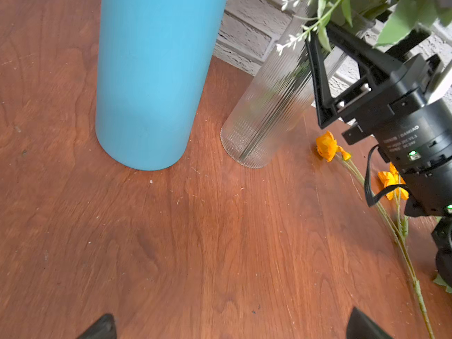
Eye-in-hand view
(1) What distance along the pointing axis separates the jaws from the tall blue vase at pixel [154, 68]? Give it in inches. No need to be exact.
Solution: Roughly 5 inches
(2) Horizontal and vertical move so the jaws point at the tall blue vase at pixel [154, 68]? Give it in inches. No need to be exact.
Solution: 2 inches left; 3 inches up
